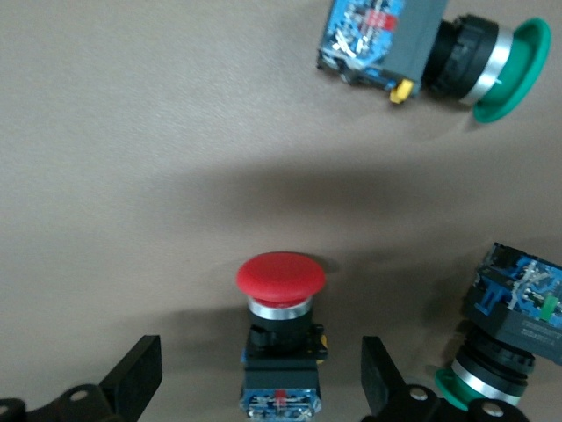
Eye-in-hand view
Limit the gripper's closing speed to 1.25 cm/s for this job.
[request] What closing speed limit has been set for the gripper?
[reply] 1.25 cm/s
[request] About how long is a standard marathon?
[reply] About 42.2 kilometres
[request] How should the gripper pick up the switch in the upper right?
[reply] Grip its body firmly from both sides, without pressing the cap
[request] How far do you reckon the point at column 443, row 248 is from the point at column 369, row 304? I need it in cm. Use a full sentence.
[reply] The distance separating the point at column 443, row 248 and the point at column 369, row 304 is roughly 4.7 cm.
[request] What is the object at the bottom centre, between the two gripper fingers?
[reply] A red mushroom-head push button
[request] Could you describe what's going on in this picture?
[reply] Three push-button switches with mushroom-shaped caps lie on a plain beige-grey surface, one with a red cap and two with green caps. Two black gripper fingers reach in from the bottom edge, on either side of the red one. Soft shadows fall across the surface.
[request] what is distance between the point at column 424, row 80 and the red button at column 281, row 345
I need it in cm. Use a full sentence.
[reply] The point at column 424, row 80 and the red button at column 281, row 345 are 12.8 cm apart.
